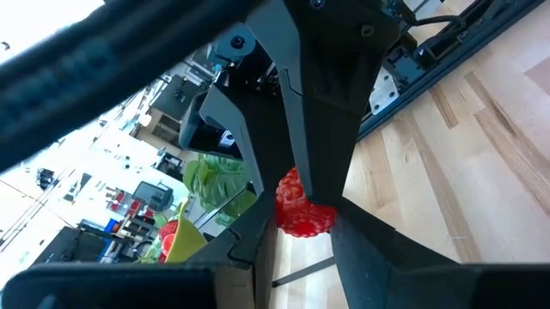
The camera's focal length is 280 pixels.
distance from camera to the spot at pixel (431, 243) - 28.2 cm
measured depth of the spot at pixel (384, 240) - 6.8 cm
the spot at pixel (314, 71) z-depth - 9.7 cm
the spot at pixel (431, 243) / the spot at pixel (314, 71) distance - 26.4 cm
sensor-to-spot at pixel (369, 251) distance - 6.8 cm
distant one of the spot at pixel (385, 190), the spot at pixel (70, 168) - The spot at pixel (70, 168)
